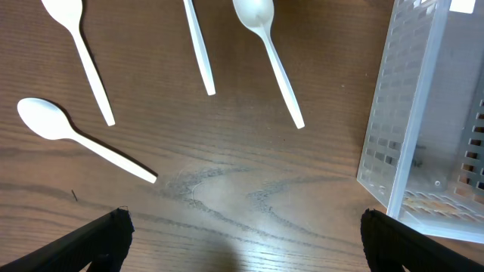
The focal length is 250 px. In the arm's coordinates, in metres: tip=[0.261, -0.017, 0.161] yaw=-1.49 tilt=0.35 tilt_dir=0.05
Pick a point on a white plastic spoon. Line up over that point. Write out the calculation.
White plastic spoon: at (44, 117)
Going straight down, the gripper lands at: (241, 151)
Error right in the image ≈ -0.215 m
Error up in the image ≈ 0.034 m
Image right, in the arm's axes = (cos(yaw), sin(yaw)) = (cos(-1.49), sin(-1.49)) = (0.081, -0.997)
Image up, in the arm's axes = (-sin(yaw), cos(yaw)) = (0.997, 0.081)
Move = error right × image right + error up × image up = -0.215 × (0.081, -0.997) + 0.034 × (0.997, 0.081) = (0.016, 0.217) m
Goal = tip + move = (0.261, -0.017) + (0.016, 0.217) = (0.277, 0.200) m
Length of the move = √(0.016² + 0.217²) = 0.218 m
Lined up already (within 0.02 m)? 0.218 ≥ 0.02, so no
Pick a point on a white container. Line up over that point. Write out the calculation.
White container: at (420, 171)
Going straight down, the gripper lands at: (241, 151)
Error right in the image ≈ 0.198 m
Error up in the image ≈ -0.020 m
Image right, in the arm's axes = (cos(yaw), sin(yaw)) = (cos(-1.49), sin(-1.49)) = (0.081, -0.997)
Image up, in the arm's axes = (-sin(yaw), cos(yaw)) = (0.997, 0.081)
Move = error right × image right + error up × image up = 0.198 × (0.081, -0.997) + (-0.020) × (0.997, 0.081) = (-0.004, -0.199) m
Goal = tip + move = (0.261, -0.017) + (-0.004, -0.199) = (0.257, -0.216) m
Length of the move = √((-0.004)² + (-0.199)²) = 0.199 m
Lined up already (within 0.02 m)? 0.199 ≥ 0.02, so no
